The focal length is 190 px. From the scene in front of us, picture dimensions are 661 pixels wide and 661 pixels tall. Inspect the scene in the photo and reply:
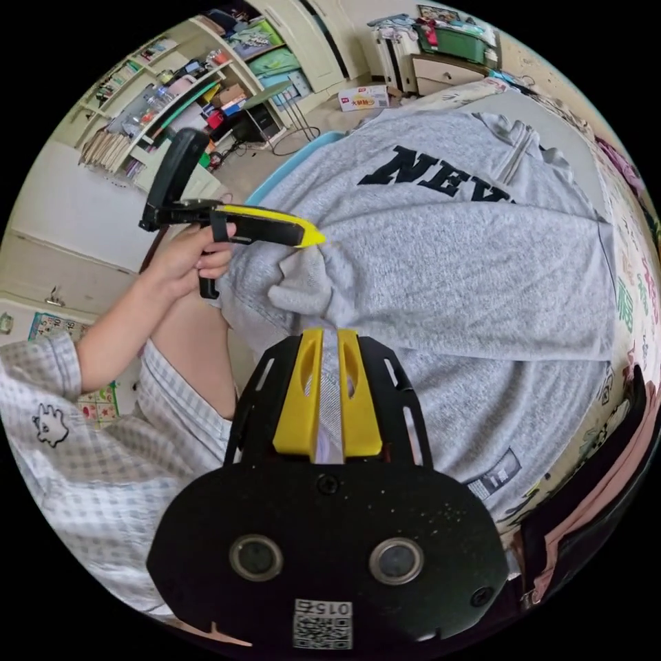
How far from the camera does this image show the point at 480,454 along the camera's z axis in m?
0.139

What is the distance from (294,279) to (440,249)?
0.178m

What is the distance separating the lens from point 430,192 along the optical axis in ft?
0.642

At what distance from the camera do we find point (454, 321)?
0.175 meters

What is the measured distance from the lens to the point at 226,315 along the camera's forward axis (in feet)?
0.972

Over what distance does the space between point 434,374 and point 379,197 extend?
9.14 inches

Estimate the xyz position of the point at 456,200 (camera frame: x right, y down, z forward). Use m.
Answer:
(0.169, -0.175, 0.184)

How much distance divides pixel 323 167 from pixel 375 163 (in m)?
0.095

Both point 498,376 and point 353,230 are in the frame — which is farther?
point 353,230

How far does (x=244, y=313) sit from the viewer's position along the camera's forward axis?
0.274 m

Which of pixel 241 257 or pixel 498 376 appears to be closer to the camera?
pixel 498 376

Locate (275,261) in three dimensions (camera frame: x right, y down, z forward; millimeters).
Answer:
(-73, -101, 255)

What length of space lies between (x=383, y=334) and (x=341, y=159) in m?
0.315

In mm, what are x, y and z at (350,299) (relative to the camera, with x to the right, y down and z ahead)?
(26, -39, 218)

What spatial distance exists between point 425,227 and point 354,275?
0.337 feet

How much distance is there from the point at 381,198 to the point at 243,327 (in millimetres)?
273

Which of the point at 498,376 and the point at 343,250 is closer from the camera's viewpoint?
the point at 498,376

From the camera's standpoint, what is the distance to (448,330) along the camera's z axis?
0.176 m

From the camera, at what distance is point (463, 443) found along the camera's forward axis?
155 millimetres

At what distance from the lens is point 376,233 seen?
0.206 meters

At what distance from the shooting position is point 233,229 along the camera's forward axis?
0.171m
